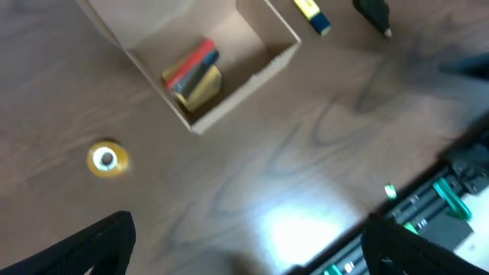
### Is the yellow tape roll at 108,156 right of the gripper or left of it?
left

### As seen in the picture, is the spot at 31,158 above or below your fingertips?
above

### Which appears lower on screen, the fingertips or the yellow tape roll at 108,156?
the fingertips

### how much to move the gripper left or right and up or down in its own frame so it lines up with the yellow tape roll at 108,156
0.227 metres to the left, then 0.135 metres down

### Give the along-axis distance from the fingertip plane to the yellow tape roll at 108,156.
about 0.279 metres

